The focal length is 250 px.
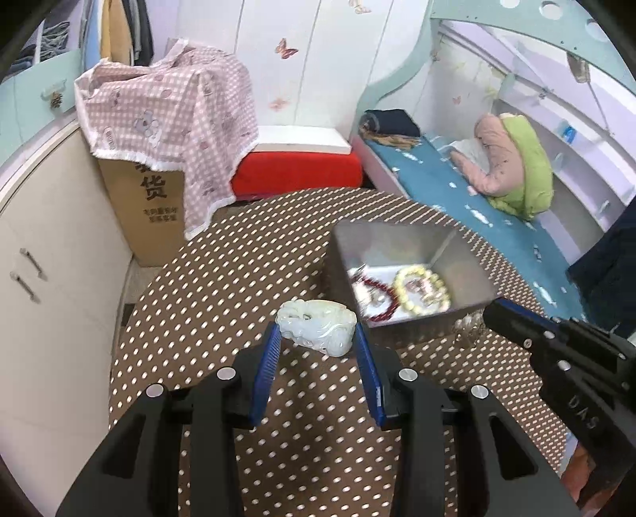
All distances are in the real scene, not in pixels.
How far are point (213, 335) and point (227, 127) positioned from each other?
0.903 meters

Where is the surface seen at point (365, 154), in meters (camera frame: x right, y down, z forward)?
(0.271, -0.654, 1.320)

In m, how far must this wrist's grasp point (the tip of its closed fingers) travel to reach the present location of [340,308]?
0.017

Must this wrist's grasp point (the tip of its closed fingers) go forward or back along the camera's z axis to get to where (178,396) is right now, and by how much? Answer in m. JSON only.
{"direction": "back", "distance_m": 0.061}

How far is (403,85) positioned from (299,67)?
672 mm

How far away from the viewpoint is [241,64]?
81.2 cm

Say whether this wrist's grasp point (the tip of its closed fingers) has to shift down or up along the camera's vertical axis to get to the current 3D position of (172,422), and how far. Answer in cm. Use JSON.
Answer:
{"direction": "down", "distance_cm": 1.7}

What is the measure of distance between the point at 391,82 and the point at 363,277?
1.542 metres

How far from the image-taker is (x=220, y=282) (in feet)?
0.738

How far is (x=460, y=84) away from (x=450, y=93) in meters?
0.130

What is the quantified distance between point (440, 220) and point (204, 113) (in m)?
0.664

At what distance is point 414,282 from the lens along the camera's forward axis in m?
0.260

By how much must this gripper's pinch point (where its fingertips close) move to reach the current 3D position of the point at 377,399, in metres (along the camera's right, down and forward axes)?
(0.020, 0.009, -0.059)

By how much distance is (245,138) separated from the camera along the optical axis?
1050 mm

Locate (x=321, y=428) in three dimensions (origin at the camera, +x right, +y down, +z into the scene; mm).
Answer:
(2, 124, 159)

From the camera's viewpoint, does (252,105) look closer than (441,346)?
No

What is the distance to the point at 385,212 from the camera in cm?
34.1

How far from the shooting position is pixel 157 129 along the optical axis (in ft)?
1.719

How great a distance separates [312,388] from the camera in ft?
0.588

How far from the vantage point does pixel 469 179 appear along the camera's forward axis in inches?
47.96

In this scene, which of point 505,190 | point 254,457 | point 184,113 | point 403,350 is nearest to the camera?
point 254,457

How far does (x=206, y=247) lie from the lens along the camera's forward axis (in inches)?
9.80

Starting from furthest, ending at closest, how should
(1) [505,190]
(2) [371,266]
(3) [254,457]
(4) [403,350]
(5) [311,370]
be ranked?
1. (1) [505,190]
2. (2) [371,266]
3. (4) [403,350]
4. (5) [311,370]
5. (3) [254,457]

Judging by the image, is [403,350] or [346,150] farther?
[346,150]

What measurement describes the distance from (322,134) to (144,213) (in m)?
1.059

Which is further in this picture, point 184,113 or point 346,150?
point 346,150

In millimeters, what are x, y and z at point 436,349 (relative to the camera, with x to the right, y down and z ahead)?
(118, 83, 217)
